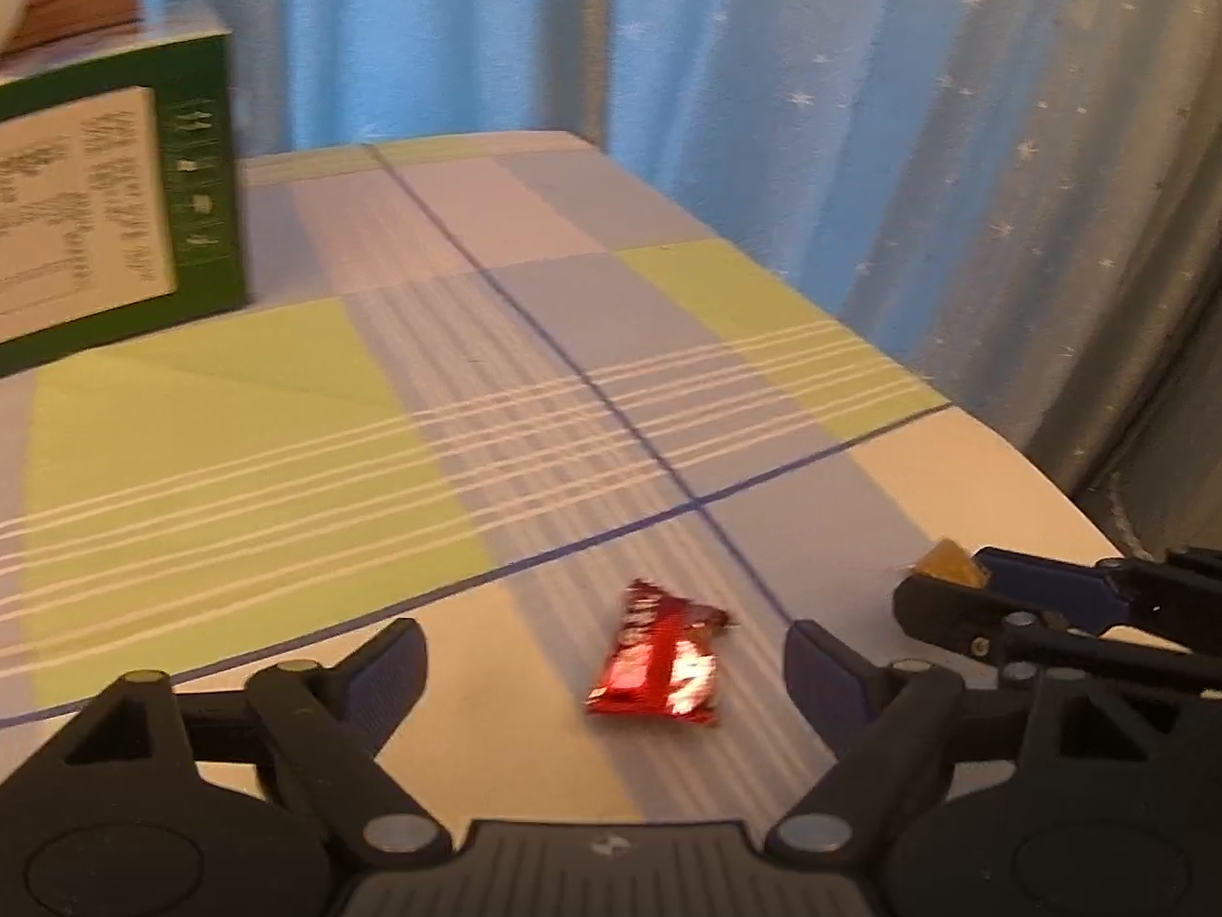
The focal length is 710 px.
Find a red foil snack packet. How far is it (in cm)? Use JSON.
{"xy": [661, 664], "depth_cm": 18.2}
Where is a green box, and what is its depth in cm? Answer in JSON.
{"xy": [55, 206], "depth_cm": 20.6}
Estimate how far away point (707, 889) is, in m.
0.053
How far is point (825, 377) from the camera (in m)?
0.315
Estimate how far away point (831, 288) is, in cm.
82.4
